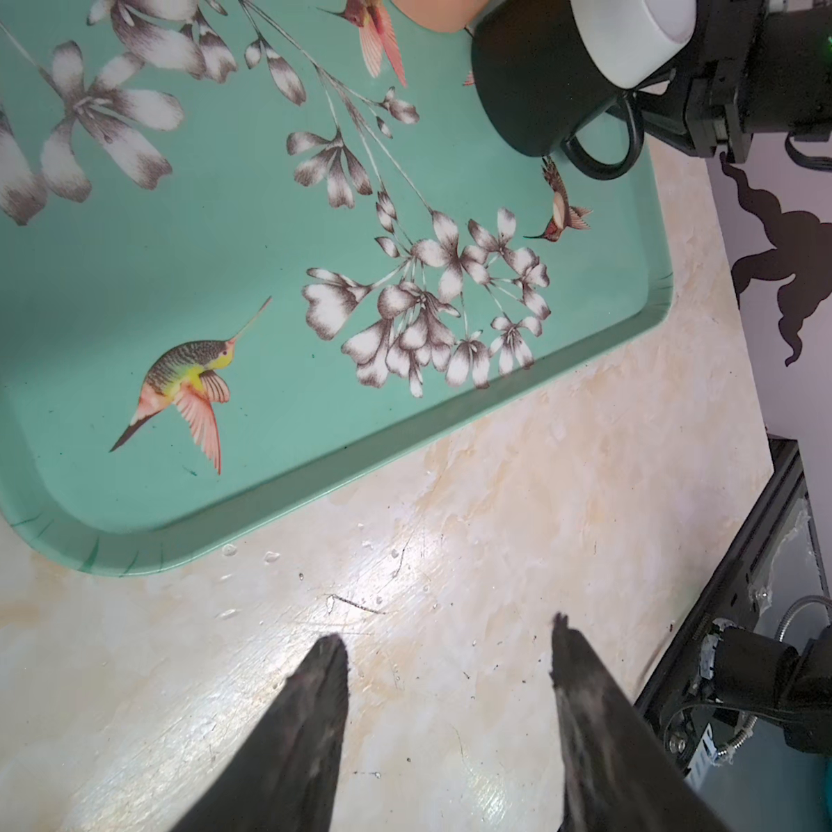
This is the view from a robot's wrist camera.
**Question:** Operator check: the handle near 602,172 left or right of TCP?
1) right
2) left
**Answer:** 1)

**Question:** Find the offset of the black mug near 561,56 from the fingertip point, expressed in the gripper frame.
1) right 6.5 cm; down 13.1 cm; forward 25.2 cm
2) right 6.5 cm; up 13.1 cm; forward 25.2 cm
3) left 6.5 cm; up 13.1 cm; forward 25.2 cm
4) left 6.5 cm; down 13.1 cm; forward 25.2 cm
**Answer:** 2)

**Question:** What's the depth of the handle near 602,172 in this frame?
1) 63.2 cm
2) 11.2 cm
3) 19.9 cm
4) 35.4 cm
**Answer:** 4)

